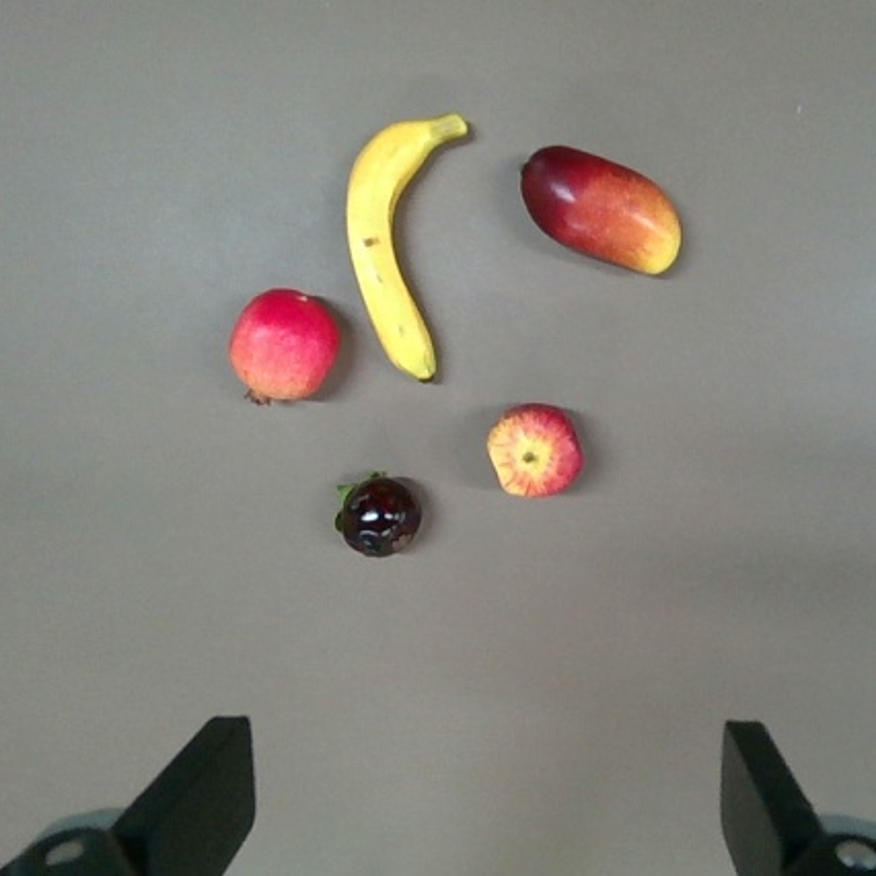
tool tip to the small round red-yellow apple at pixel (533, 443), in tool frame
(in inches) A rough figure will do. Return JSON. Use signs: + is right and up and forward.
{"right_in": 0, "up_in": 2, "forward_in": 16}

Is the small dark fruit at pixel (377, 519) less than 10 in away from the gripper tips or not? Return JSON.
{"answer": false}

